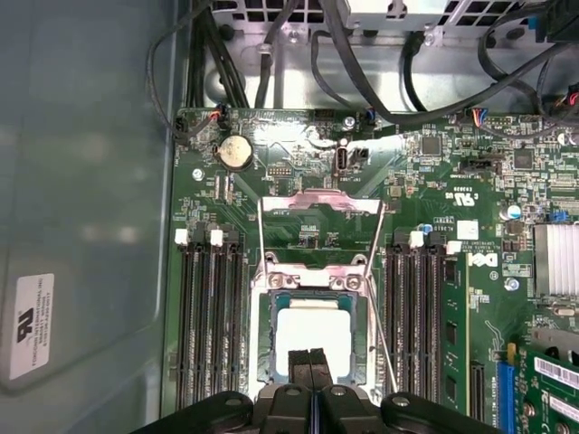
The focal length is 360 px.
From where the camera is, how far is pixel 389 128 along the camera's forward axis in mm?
227

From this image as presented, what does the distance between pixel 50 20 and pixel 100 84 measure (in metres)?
0.032

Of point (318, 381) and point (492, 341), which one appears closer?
point (318, 381)

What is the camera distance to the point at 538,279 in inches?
8.41

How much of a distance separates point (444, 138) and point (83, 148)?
7.88 inches

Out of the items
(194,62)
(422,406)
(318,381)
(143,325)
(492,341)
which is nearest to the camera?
(422,406)

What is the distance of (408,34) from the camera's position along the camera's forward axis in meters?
0.243

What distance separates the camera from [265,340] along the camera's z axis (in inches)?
8.47

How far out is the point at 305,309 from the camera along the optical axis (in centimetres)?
21.0

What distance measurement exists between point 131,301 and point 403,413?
139mm

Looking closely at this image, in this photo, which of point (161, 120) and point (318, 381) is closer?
point (318, 381)

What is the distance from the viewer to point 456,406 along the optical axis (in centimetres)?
19.0

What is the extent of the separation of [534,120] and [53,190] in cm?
26.3

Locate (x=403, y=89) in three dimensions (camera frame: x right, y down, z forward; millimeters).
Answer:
(78, -89, 242)

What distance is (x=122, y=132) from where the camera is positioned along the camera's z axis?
6.58 inches

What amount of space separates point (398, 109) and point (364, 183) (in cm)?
6.0

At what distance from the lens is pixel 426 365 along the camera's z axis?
8.30 inches

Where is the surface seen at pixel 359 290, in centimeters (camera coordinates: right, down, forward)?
(4.3, 4.2, 21.3)

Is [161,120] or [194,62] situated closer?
[161,120]

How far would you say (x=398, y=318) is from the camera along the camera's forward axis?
0.214 meters

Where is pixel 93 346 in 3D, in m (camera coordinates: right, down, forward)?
(-0.079, 0.052, 0.146)

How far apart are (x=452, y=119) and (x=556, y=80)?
84 millimetres

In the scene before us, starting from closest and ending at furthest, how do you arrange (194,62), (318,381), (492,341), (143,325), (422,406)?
(422,406) → (318,381) → (143,325) → (492,341) → (194,62)
